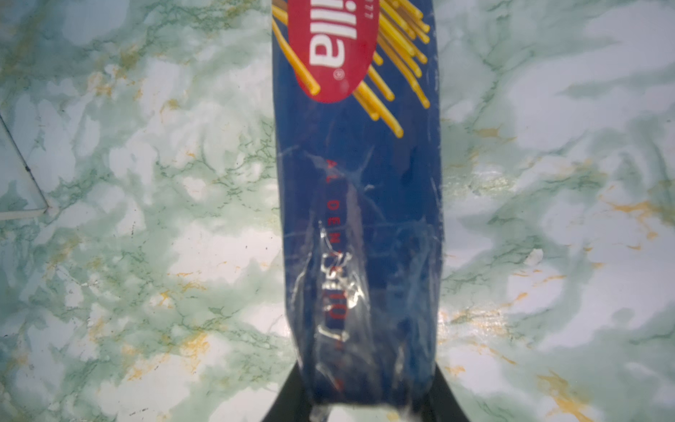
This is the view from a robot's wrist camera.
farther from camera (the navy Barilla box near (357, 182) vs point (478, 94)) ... point (478, 94)
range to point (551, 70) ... 117 mm
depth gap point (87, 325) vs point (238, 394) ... 59 mm
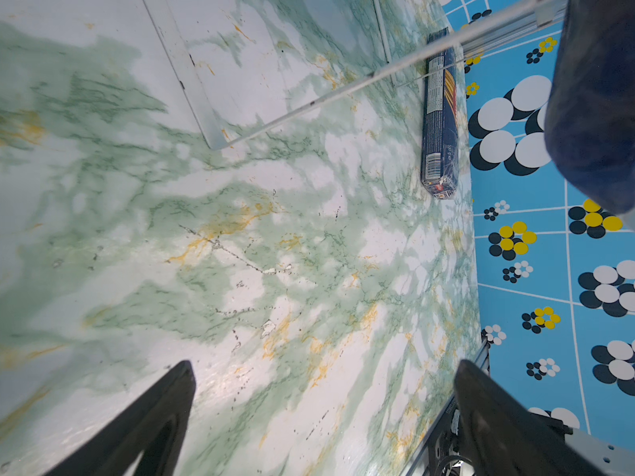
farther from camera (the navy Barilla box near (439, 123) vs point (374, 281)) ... the navy Barilla box near (439, 123)
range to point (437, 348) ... 428 mm
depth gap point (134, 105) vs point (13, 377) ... 26 mm
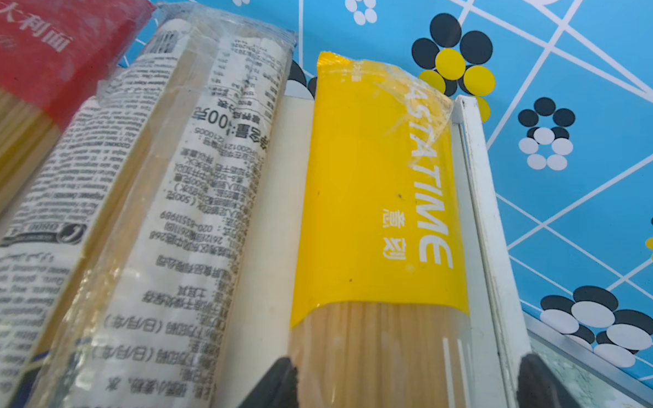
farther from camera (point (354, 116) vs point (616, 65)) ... point (616, 65)
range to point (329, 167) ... 175 mm
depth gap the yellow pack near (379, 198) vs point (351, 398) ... 30 mm
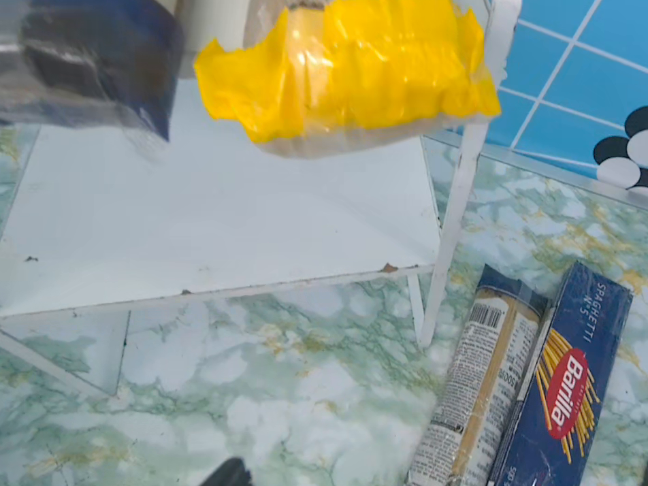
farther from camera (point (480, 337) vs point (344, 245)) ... point (480, 337)
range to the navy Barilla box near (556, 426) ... 360 mm
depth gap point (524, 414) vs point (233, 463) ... 279 mm
